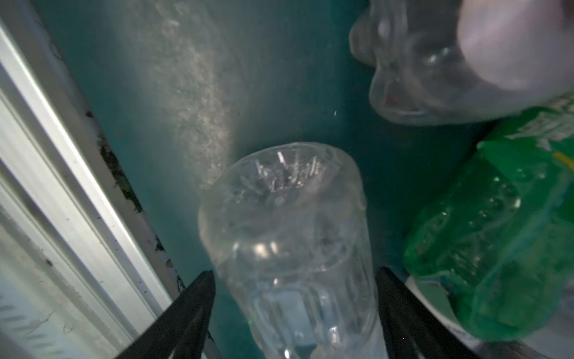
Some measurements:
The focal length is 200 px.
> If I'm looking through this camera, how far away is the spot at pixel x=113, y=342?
16.2 centimetres.
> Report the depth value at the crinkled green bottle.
8.3 centimetres.
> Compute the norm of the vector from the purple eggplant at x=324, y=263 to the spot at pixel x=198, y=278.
Not in view.
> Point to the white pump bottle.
Not in frame.
